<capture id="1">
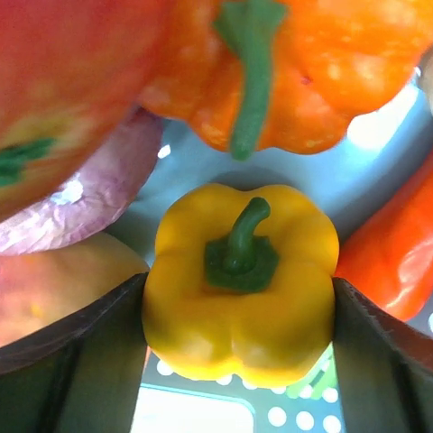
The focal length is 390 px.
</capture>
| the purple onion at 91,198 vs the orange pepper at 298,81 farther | the purple onion |
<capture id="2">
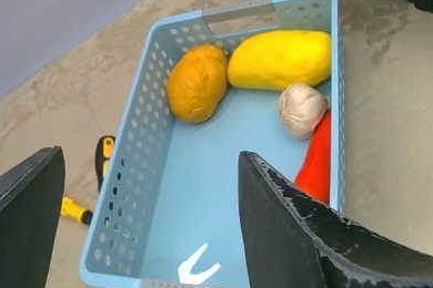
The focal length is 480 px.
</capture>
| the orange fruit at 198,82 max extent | 92 millimetres |
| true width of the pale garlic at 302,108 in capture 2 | 43 millimetres |
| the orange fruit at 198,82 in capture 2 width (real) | 64 millimetres |
